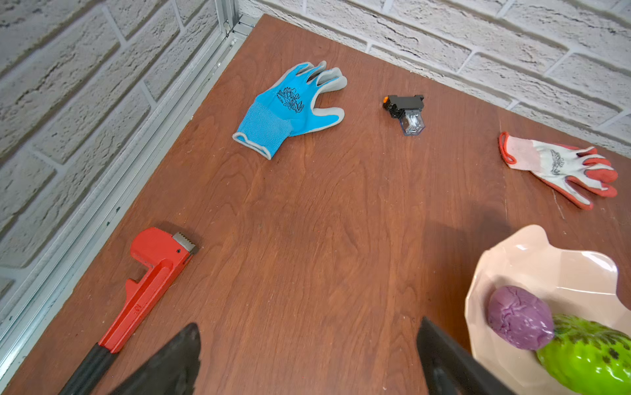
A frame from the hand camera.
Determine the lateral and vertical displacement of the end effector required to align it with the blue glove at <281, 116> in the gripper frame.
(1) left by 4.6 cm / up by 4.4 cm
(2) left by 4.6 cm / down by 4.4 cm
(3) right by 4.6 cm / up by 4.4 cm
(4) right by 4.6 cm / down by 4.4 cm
1
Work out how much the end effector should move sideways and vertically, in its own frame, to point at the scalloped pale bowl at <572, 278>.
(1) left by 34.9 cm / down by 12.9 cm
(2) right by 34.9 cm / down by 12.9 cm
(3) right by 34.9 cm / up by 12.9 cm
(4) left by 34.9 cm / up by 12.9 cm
2
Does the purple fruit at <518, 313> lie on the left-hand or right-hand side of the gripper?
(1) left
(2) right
2
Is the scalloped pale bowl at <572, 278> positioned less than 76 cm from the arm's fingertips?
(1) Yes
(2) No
1
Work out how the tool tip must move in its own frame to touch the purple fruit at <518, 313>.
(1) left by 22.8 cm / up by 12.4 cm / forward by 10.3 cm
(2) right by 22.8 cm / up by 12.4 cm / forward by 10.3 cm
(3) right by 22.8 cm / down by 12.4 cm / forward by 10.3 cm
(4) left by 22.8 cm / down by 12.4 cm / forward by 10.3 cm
3
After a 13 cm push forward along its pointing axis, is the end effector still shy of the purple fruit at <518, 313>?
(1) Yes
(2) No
2
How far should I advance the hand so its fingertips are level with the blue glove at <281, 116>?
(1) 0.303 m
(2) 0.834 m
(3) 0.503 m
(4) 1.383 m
1
